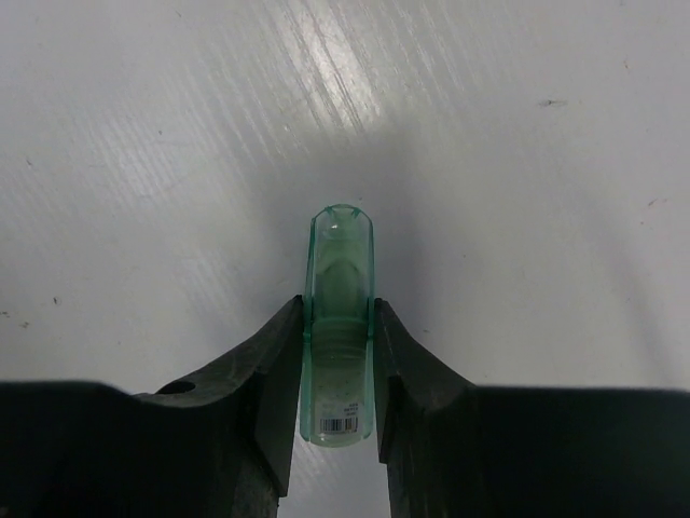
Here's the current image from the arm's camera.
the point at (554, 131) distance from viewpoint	5.4 inches
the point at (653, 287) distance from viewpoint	5.8 inches
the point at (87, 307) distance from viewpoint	5.7 inches
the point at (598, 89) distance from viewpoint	5.3 inches
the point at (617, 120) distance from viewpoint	5.4 inches
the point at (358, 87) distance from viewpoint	5.2 inches
